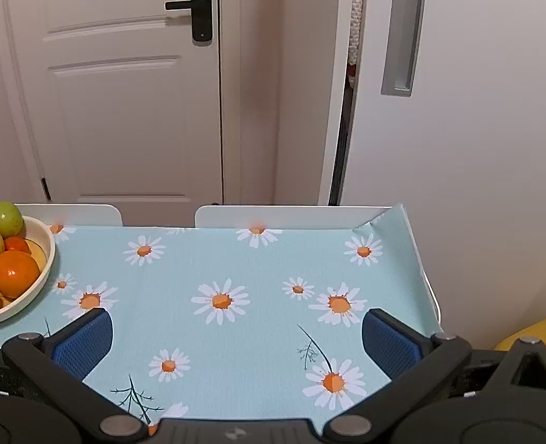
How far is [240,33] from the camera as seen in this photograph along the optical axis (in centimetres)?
116.2

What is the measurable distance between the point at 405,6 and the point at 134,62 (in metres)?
1.03

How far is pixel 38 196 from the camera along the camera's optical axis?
1468 mm

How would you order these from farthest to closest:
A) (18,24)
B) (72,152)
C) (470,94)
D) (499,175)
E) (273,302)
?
(72,152) > (18,24) > (499,175) > (470,94) > (273,302)

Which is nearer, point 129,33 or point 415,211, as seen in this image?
point 415,211

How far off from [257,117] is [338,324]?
3.479 ft

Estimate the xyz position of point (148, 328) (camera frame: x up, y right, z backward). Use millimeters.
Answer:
(-115, -131, -394)

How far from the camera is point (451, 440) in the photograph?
0.05 meters

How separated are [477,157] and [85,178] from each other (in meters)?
1.40

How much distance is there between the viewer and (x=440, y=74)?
48.9cm

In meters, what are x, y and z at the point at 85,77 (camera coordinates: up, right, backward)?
(0.513, -0.651, -1.202)

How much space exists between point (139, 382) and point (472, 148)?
57.0 cm

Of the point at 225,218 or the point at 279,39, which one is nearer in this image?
the point at 225,218

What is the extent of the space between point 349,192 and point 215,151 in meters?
0.92

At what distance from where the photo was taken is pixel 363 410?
63 mm

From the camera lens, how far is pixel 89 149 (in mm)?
1378

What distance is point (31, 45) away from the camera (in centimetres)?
109.6

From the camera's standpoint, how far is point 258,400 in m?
0.34

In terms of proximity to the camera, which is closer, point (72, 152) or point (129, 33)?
point (129, 33)

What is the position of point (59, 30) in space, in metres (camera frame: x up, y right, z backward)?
(0.666, -0.718, -1.083)

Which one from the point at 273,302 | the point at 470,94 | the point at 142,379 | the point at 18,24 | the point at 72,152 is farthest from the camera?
the point at 72,152

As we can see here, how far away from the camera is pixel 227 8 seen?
1.11 m

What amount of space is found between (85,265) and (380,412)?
47.4cm
